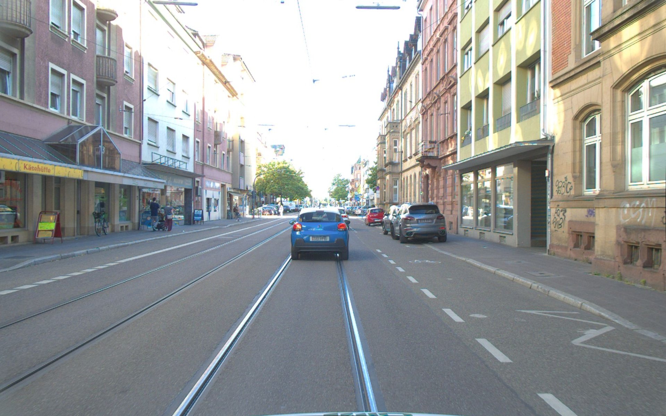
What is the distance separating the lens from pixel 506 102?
2322 cm

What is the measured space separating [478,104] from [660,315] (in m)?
19.3

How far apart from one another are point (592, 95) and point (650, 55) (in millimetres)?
4516

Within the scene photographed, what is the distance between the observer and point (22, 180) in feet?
68.4

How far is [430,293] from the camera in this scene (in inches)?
399

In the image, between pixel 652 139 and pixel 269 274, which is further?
pixel 269 274

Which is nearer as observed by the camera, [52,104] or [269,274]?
[269,274]

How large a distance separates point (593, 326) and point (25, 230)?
1994cm

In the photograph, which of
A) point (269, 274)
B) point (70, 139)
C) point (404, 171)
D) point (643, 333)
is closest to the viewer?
point (643, 333)

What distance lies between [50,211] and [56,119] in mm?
3545

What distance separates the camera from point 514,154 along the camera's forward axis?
20994mm

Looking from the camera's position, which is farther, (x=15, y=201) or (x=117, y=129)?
(x=117, y=129)

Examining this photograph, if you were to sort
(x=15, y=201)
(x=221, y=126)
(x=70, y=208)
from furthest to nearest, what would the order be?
(x=221, y=126) > (x=70, y=208) > (x=15, y=201)

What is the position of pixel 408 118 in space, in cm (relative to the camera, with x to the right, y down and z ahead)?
(615, -729, 4941)

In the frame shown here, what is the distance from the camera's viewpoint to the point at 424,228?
23656 mm

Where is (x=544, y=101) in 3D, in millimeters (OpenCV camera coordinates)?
(6524, -3101, 17721)

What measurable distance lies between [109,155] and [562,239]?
19.7m

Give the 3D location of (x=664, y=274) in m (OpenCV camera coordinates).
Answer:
(5.80, 1.17, 9.96)

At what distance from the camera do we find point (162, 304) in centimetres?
882

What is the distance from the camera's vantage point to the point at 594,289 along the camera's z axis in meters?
10.2

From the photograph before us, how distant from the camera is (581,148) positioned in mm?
16039

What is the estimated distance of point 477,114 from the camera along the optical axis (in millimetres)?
26389

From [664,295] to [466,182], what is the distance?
19640 millimetres
